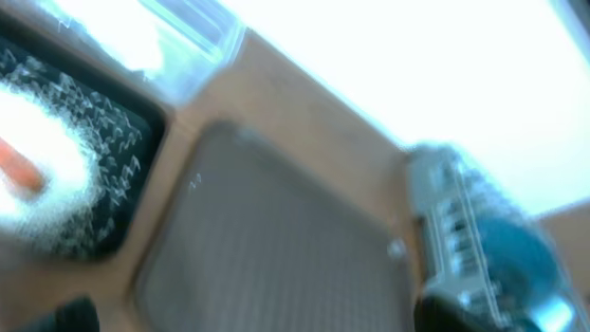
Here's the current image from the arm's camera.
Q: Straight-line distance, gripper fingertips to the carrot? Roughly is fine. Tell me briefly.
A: Distance from the fingertips to the carrot: 251 mm.
